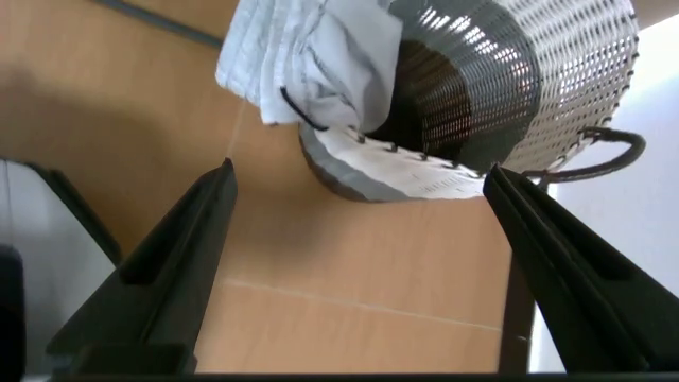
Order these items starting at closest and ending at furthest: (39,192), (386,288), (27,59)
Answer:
(39,192) → (27,59) → (386,288)

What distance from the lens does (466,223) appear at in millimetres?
896

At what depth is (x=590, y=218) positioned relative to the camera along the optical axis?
0.821 m

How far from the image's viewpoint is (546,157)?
443 millimetres

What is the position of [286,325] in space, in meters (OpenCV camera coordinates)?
(-0.105, 0.273, 0.711)

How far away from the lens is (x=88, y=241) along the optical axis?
0.408m

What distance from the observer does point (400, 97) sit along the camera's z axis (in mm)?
827

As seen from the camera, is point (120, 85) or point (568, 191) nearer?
point (120, 85)

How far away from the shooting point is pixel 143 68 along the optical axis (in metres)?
0.622

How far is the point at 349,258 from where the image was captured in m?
0.771

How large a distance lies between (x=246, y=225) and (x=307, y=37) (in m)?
0.479

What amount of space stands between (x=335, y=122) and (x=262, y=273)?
470mm

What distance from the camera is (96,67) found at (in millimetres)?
595

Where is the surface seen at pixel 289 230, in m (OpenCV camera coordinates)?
(-0.101, 0.079, 0.719)

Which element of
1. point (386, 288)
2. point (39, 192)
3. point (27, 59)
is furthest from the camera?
point (386, 288)

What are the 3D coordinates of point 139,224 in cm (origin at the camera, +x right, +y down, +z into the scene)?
(-35.9, 5.7, 61.9)

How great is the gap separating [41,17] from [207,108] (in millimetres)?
293

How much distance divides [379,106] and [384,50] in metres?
0.078

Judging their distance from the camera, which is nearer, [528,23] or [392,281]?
[528,23]

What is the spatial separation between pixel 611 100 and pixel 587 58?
0.135 meters

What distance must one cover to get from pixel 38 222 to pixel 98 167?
23.5 centimetres

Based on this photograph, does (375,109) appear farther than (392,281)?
No

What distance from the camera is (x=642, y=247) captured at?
717mm
